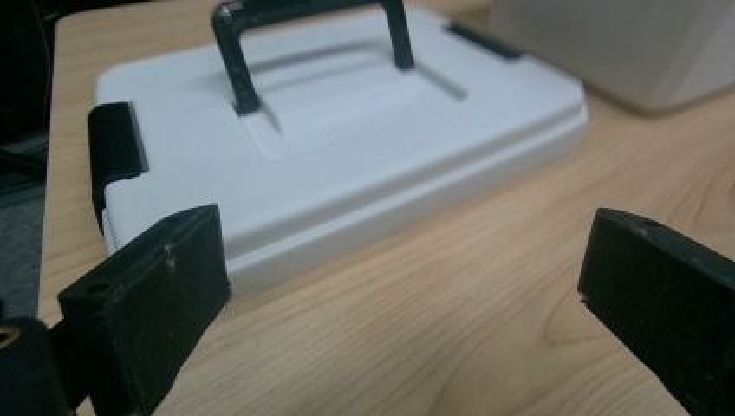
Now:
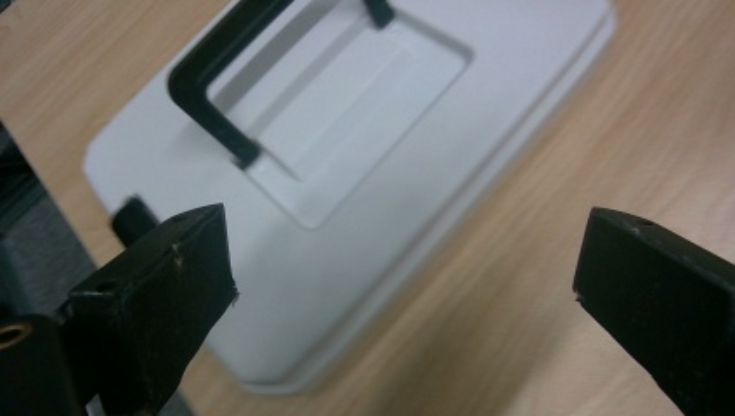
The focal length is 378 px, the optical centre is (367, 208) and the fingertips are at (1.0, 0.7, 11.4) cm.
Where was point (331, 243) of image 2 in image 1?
[282, 173]
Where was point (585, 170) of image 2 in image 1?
[545, 214]
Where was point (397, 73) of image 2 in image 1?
[400, 95]
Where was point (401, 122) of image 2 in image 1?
[388, 120]
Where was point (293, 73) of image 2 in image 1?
[315, 70]
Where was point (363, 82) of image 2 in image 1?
[369, 90]
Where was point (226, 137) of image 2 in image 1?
[237, 75]
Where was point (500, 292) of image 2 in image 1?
[433, 285]
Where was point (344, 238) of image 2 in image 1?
[296, 172]
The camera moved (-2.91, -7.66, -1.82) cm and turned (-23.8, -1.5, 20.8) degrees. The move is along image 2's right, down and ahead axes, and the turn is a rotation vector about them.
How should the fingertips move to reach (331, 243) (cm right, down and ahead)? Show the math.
Match in image 1: (282, 173)
Lens distortion: small
With the camera's turn undone = (282, 173) rotated by (23.8, 1.5, -20.8) degrees = (245, 40)
Parallax in y = 40 - 243 = -203 px
Pixels from centre = 40 - 208 = -168 px
Depth = (focal length · move down - pixels from centre · move ahead) / parallax = (378 · (-7.66) - (-168) · (-1.82)) / (-203) = (-2895.48 - 305.76) / (-203) = -3201.24 / (-203) = 15.8 cm
Right of the camera = (x - centre x) · depth / focal length = (331 - 367) · 15.8 / 378 = -1.5 cm
Down from the camera = (y - centre y) · depth / focal length = (243 - 208) · 15.8 / 378 = 1.5 cm
Offset = (right, down, depth) - fingertips = (-1.5, 1.5, 15.8) - (1.0, 0.7, 11.4) = (-2.5, 0.8, 4.4) cm
Between the fingers? no
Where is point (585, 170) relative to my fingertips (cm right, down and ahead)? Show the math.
Match in image 1: (545, 214)
Lens distortion: small
With the camera's turn undone = (545, 214) rotated by (23.8, 1.5, -20.8) degrees = (539, -28)
Parallax in y = -28 - 170 = -198 px
Pixels from centre = -28 - 208 = -236 px
Depth = (focal length · move down - pixels from centre · move ahead) / parallax = (378 · (-7.66) - (-236) · (-1.82)) / (-198) = (-2895.48 - 429.52) / (-198) = -3325 / (-198) = 16.8 cm
Right of the camera = (x - centre x) · depth / focal length = (585 - 367) · 16.8 / 378 = 9.7 cm
Down from the camera = (y - centre y) · depth / focal length = (170 - 208) · 16.8 / 378 = -1.7 cm
Offset = (right, down, depth) - fingertips = (9.7, -1.7, 16.8) - (1.0, 0.7, 11.4) = (8.7, -2.4, 5.4) cm
Between the fingers? no
